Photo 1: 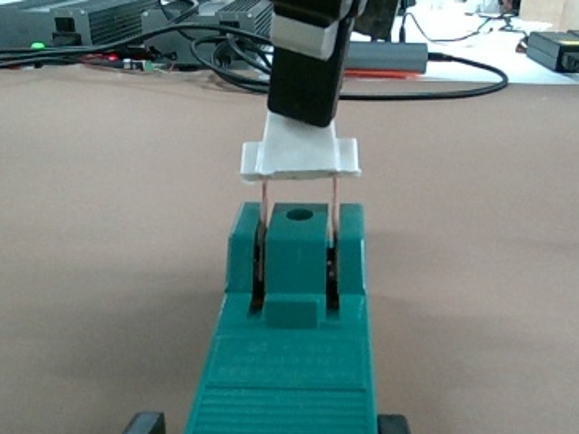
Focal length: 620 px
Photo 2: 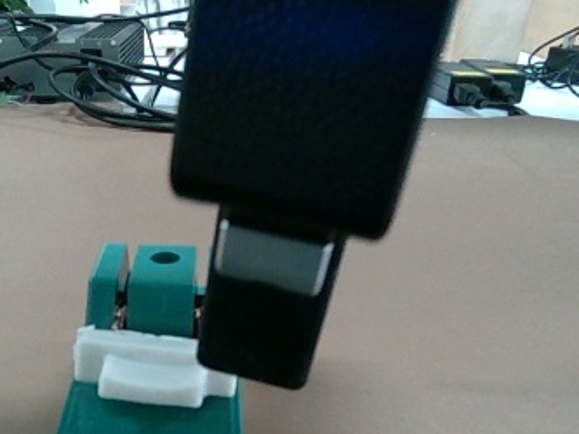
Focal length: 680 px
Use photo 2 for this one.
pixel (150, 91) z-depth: 0.64 metres
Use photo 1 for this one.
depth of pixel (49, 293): 0.25 metres
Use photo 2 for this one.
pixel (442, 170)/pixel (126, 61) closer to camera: Pixel (442, 170)
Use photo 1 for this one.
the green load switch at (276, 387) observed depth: 0.15 metres
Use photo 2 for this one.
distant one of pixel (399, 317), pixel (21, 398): Pixel (399, 317)
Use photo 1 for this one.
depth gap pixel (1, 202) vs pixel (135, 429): 0.19 metres
